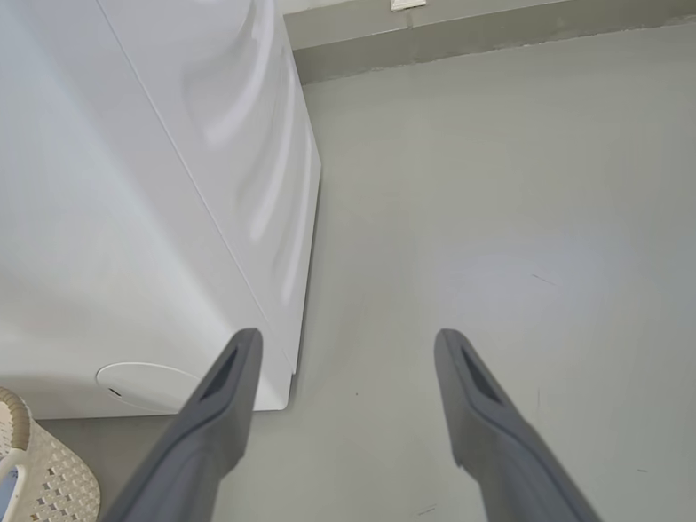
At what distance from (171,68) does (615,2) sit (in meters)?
0.843

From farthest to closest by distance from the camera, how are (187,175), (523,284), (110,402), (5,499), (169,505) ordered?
1. (523,284)
2. (110,402)
3. (5,499)
4. (187,175)
5. (169,505)

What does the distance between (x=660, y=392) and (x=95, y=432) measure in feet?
1.787

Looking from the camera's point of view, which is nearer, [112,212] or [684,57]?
[112,212]

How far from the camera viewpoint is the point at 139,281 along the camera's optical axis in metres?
0.264

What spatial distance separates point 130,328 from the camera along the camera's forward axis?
0.306m

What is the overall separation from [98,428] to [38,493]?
133 mm

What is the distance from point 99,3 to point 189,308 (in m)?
0.174

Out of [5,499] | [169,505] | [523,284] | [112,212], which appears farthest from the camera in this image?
[523,284]

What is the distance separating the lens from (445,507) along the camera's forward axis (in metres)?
0.345

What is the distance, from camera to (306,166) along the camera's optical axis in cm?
58.2

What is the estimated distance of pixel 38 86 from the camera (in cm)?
17.3

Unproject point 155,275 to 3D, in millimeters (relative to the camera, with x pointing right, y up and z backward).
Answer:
(-116, -9, -260)

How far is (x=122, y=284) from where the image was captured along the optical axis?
0.268 meters

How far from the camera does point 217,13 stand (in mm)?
332

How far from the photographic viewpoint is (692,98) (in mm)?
641

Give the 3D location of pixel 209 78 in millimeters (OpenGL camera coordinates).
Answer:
(-98, 129, -307)

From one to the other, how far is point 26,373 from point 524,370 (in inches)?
17.60

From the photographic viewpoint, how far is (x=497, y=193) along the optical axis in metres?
0.589

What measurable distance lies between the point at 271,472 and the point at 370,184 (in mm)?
415

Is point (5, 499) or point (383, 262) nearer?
point (5, 499)

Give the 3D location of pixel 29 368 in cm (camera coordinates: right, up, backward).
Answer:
(-27.2, -9.2, -35.9)
